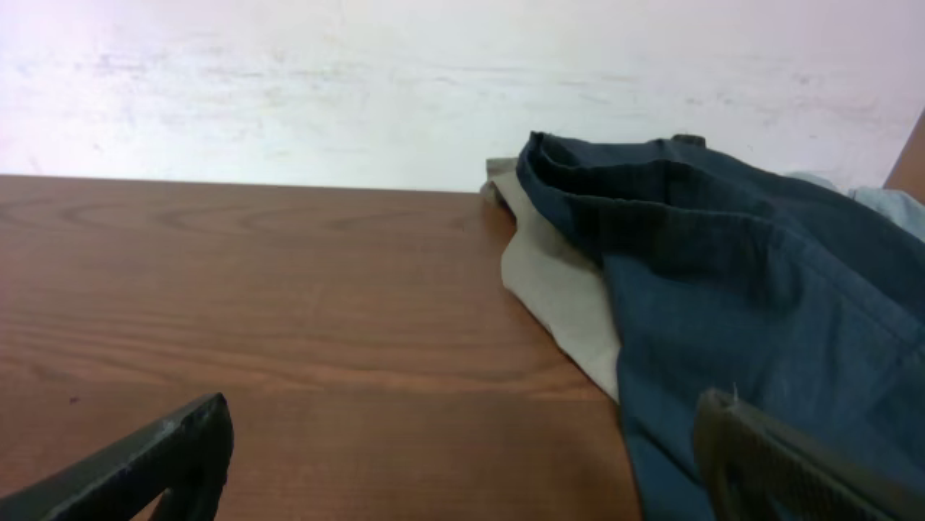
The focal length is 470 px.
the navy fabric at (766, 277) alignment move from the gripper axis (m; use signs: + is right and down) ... +0.16, +0.04
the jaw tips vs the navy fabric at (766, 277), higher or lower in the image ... lower
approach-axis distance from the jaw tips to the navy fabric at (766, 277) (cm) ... 14
